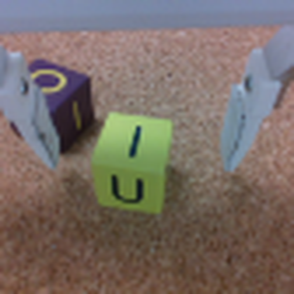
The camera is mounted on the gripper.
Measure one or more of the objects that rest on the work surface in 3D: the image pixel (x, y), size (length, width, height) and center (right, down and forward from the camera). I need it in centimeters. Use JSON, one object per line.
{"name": "yellow-green cube", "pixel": [131, 155], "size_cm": [3.5, 3.4, 3.5], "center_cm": [-0.6, 0.9, 18.6]}

